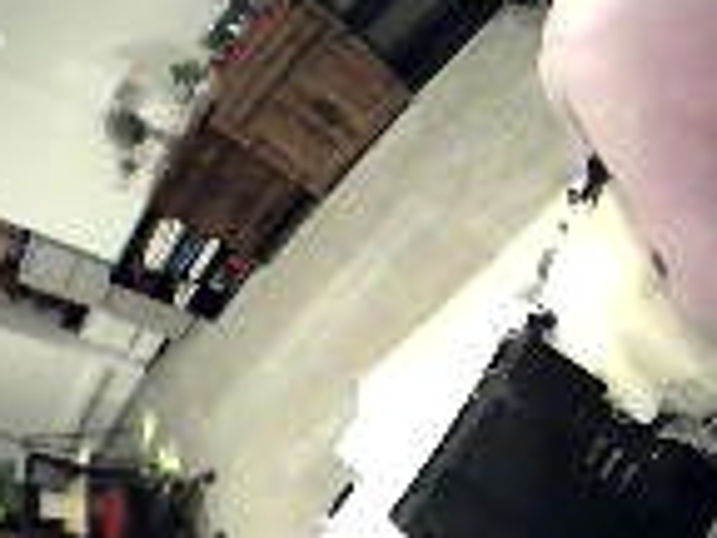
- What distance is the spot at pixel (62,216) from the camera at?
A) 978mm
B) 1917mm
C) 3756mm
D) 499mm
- B
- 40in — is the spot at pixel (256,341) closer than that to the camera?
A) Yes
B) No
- B
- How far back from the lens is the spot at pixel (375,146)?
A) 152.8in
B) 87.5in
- B
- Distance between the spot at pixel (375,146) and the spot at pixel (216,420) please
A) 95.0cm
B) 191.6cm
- B
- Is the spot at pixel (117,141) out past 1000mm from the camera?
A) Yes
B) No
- A
